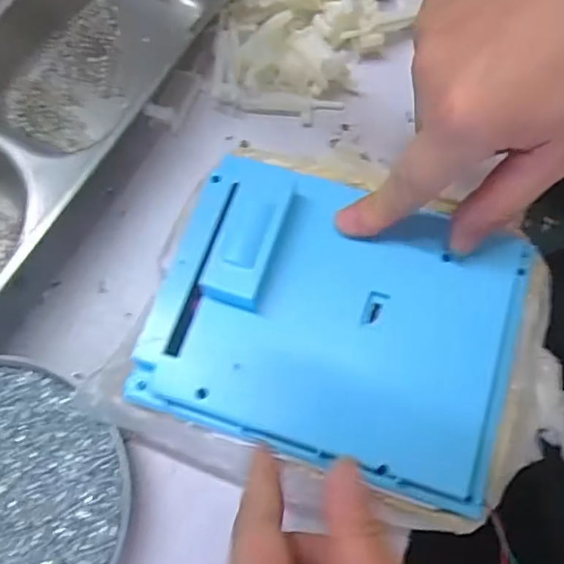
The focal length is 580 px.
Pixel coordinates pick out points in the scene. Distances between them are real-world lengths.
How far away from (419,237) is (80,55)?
24.0 centimetres

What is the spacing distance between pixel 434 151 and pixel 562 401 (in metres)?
0.146

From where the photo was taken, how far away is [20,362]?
11.09 inches

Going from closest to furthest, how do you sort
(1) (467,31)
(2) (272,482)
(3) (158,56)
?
(1) (467,31) → (2) (272,482) → (3) (158,56)

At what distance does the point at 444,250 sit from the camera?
26.1cm

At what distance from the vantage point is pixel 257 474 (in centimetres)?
22.2

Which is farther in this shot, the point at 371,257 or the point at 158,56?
the point at 158,56

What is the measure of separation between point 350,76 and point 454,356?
0.644 ft

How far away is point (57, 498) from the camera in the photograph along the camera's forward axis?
273 mm

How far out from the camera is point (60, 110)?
34.8 cm

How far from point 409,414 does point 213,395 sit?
3.26 inches

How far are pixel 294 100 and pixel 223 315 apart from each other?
163 millimetres

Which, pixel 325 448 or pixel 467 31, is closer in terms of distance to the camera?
pixel 467 31

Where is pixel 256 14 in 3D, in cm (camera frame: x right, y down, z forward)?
(-1.5, -16.5, 36.0)

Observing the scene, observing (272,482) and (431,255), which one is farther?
(431,255)

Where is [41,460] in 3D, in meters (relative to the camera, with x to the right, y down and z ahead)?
(-0.116, 0.086, 0.278)

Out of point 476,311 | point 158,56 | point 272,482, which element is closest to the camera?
point 272,482

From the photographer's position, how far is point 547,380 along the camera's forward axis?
27.4 cm

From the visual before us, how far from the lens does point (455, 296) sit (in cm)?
25.4

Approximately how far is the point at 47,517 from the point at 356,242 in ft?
0.637

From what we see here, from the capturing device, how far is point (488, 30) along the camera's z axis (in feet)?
0.633

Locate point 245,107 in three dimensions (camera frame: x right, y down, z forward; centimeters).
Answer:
(-2.2, -10.6, 35.1)

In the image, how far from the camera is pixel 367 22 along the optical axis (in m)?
0.349
